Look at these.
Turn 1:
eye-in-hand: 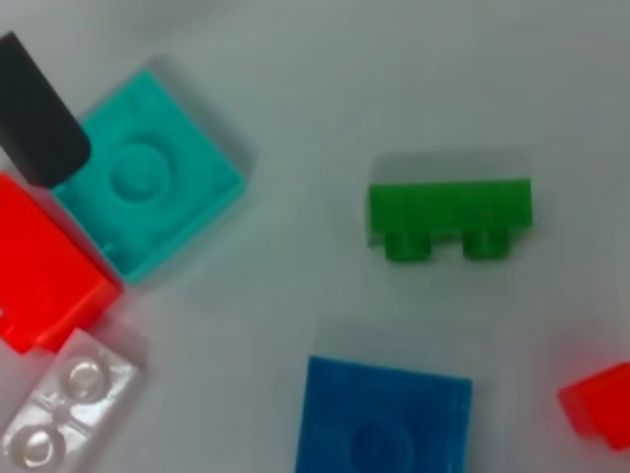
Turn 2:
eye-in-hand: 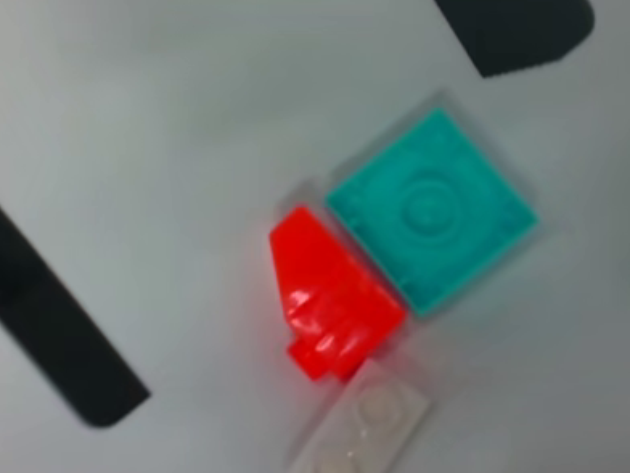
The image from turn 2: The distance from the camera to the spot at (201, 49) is 22.4 cm.
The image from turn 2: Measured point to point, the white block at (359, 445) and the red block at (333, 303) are 2.9 cm apart.
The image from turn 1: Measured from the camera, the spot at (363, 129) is 20.9 cm away.
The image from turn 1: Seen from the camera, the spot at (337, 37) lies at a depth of 21.3 cm.
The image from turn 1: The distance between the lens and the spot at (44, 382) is 18.9 cm.
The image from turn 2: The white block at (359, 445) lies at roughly 19.7 cm from the camera.
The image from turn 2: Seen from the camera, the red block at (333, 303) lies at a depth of 19.7 cm.
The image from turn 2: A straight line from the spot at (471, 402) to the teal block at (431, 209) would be 4.2 cm long.
